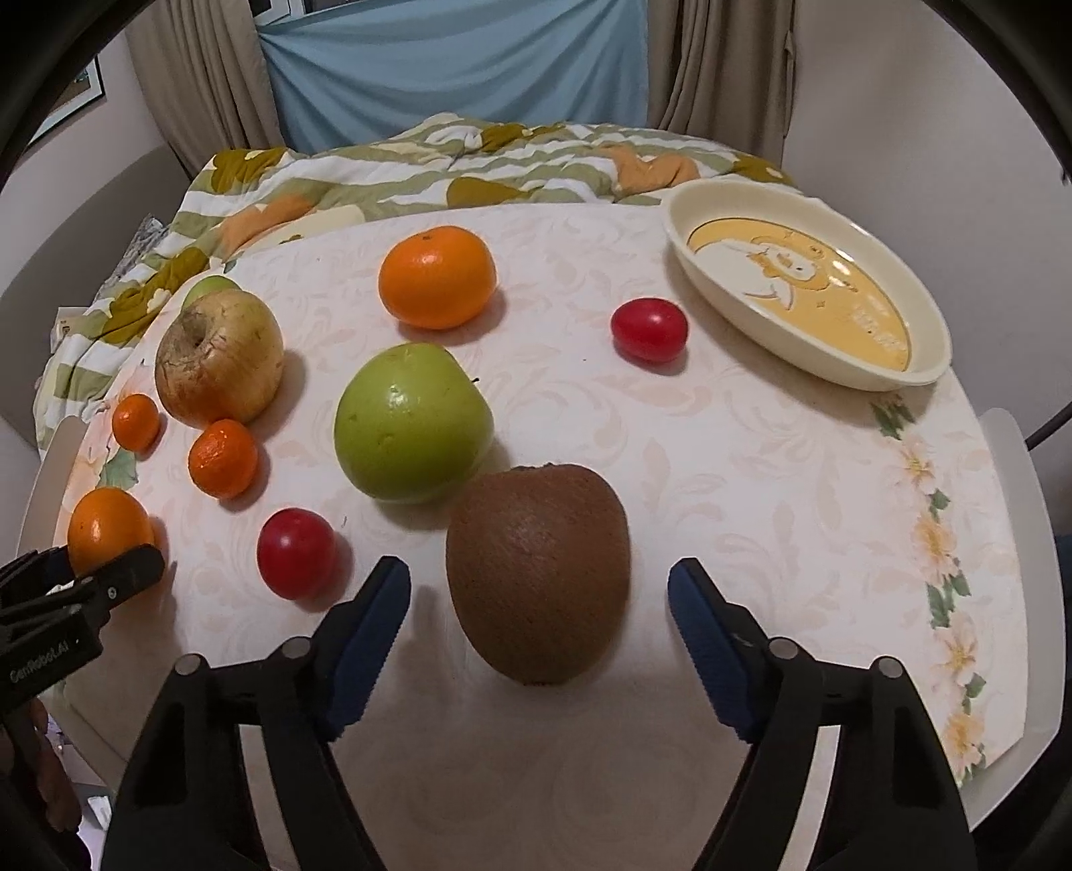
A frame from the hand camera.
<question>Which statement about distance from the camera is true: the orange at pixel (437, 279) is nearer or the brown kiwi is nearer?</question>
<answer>The brown kiwi is nearer.</answer>
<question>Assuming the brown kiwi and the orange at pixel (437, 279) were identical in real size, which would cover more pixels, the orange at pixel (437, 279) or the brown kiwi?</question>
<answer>The brown kiwi.</answer>
